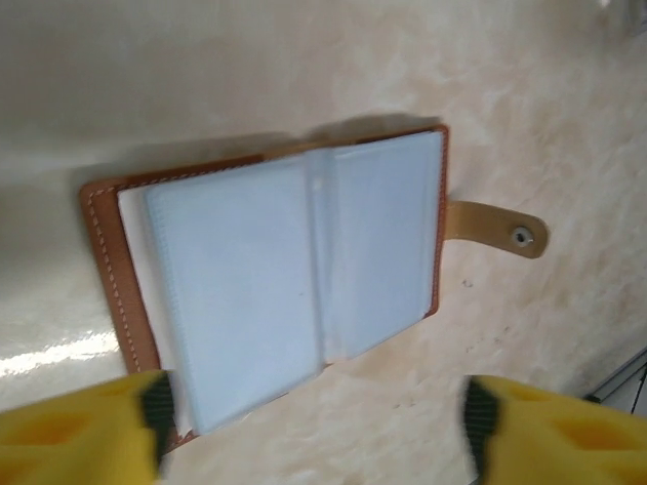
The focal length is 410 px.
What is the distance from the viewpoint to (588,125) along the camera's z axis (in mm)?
287

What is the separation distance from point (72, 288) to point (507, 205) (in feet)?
0.770

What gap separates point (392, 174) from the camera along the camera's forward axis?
0.552 ft

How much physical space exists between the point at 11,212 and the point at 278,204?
0.253ft

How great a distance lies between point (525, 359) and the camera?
1.101 feet

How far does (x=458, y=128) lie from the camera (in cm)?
20.5

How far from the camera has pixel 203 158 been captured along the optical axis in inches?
5.21

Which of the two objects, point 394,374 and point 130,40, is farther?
point 394,374

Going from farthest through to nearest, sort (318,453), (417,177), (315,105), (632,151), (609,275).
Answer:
(609,275) → (632,151) → (318,453) → (417,177) → (315,105)

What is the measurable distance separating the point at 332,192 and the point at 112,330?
0.091m

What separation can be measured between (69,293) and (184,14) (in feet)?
0.294

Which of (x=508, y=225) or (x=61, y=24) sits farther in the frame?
(x=508, y=225)

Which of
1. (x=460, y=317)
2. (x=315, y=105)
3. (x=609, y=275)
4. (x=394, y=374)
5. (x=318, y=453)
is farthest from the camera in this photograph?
(x=609, y=275)

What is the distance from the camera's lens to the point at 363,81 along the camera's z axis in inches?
6.38

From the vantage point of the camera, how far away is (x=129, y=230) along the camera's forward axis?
119 millimetres

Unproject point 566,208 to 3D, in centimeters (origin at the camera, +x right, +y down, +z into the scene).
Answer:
(18.3, -2.5, 30.4)

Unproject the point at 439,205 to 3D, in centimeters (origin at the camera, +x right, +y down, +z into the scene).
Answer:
(5.7, -1.8, 19.9)

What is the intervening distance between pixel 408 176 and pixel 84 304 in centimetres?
13.1

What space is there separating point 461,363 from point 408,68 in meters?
0.195

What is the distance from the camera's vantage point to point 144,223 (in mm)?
119

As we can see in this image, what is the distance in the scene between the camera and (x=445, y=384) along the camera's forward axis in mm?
268

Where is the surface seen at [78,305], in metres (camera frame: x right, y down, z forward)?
(-0.075, 0.019, 0.121)

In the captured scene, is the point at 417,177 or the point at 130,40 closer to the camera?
the point at 130,40
